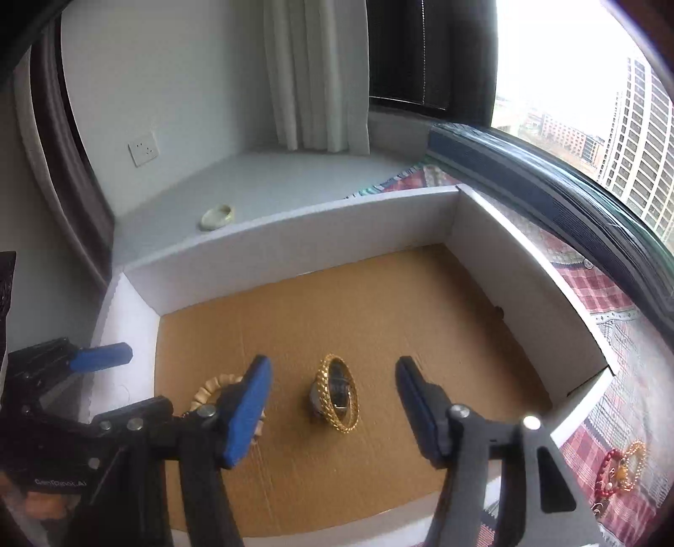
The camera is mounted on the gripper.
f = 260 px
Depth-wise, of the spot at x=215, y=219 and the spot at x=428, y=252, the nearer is the spot at x=428, y=252.
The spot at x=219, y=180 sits sixty-one centimetres from the camera.
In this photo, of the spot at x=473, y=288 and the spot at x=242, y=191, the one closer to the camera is the spot at x=473, y=288.
